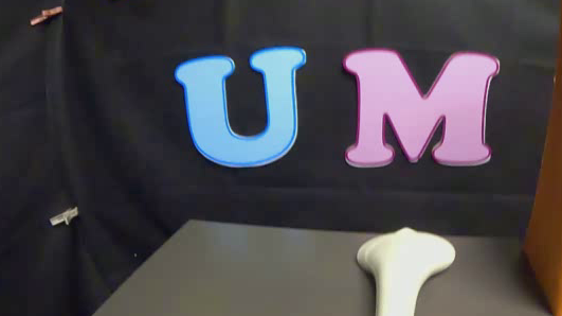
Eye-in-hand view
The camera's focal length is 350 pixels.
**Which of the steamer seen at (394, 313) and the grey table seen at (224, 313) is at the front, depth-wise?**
The steamer.

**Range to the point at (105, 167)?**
907 millimetres.

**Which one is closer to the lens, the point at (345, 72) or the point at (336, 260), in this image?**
The point at (336, 260).

